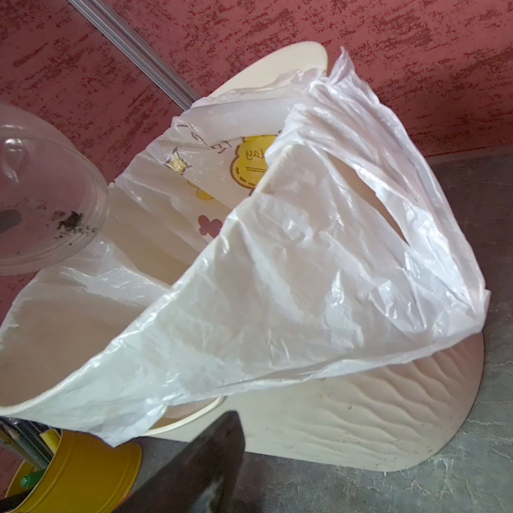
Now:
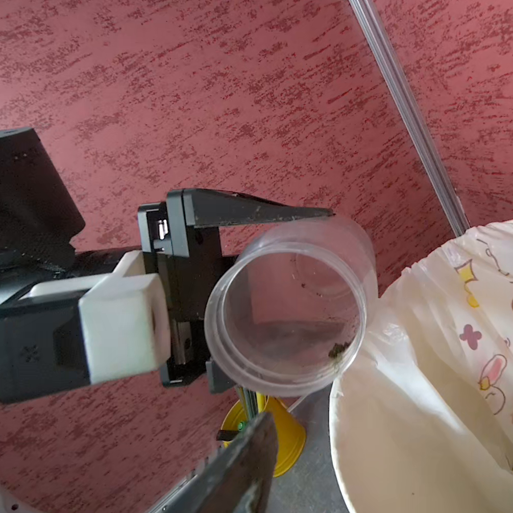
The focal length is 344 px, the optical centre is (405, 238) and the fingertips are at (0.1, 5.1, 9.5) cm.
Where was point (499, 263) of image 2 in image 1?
[204, 139]
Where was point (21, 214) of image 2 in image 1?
out of view
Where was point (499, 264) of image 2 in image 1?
[205, 140]
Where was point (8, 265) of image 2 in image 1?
out of view
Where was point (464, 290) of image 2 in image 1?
[187, 185]
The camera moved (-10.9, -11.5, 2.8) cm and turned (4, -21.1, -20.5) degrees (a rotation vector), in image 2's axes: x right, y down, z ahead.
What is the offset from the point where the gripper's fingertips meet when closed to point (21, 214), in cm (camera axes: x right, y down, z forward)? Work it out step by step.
Match in image 1: out of view, so can't triangulate
Depth by eye ≈ 18.2 cm
Right of the camera = (x - centre x) * depth / focal length = (21 - 405) * 18.2 / 344 = -20.3 cm
Down from the camera = (y - centre y) * depth / focal length = (214 - 238) * 18.2 / 344 = -1.3 cm
From the fingertips = (right, down, depth) - fingertips = (-20.3, -1.3, 18.2) - (0.1, 5.1, 9.5) = (-20.4, -6.4, 8.7) cm
Between the fingers? no
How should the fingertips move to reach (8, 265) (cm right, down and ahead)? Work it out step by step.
Match in image 1: out of view, so can't triangulate
Depth by eye ≈ 17.6 cm
Right of the camera = (x - centre x) * depth / focal length = (8 - 405) * 17.6 / 344 = -20.3 cm
Down from the camera = (y - centre y) * depth / focal length = (265 - 238) * 17.6 / 344 = 1.4 cm
From the fingertips = (right, down, depth) - fingertips = (-20.3, 1.4, 17.6) - (0.1, 5.1, 9.5) = (-20.4, -3.7, 8.1) cm
Between the fingers? no
